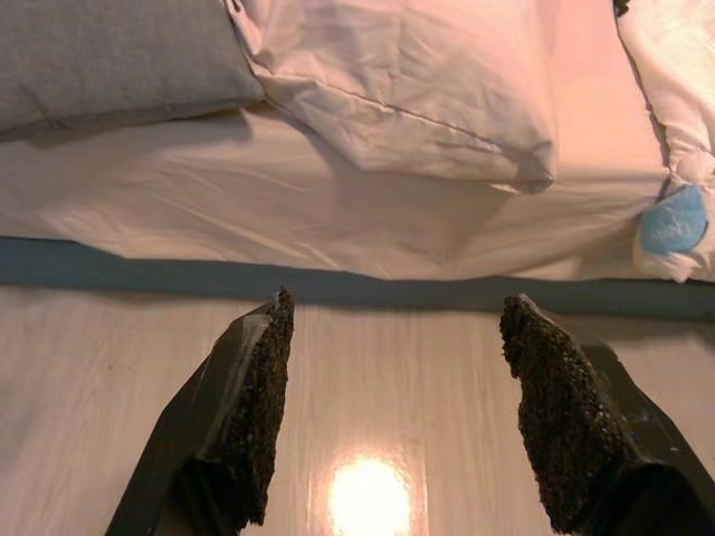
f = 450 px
Prompt: Can you tell how far the white pillow at x=413, y=78 is from the camera? (in centimetres) Tell me briefly.
Response: Estimated at 38.7 cm.

Prompt: Compute the depth of the surface at x=62, y=408 in camera coordinates. (in centimetres) Tell me briefly.
Response: Around 67.8 cm.

Prompt: Checking: how far is the white pillow at x=413, y=78 from the surface at x=62, y=477? (in centimetres) Tell me briefly.
Response: Best guess: 69.8 cm.

Prompt: Distance from camera to the surface at x=505, y=144: does it exceed 23 cm? Write 1 for yes and 0 for no.
Response: 1

Prompt: Say the depth of the surface at x=570, y=35. (in centimetres) Tell me briefly.
Response: About 55.1 cm.

Prompt: From the camera, how far is the surface at x=88, y=32? (in centimetres) Tell me briefly.
Response: Estimated at 35.1 cm.

Prompt: I'd like the distance from the camera to the surface at x=470, y=478. (in centimetres) Tell me briefly.
Response: Estimated at 69.0 cm.

Prompt: Quick one: depth of the surface at x=62, y=477? (in centimetres) Answer in a sentence.
Response: The camera is 63.6 cm from the surface at x=62, y=477.

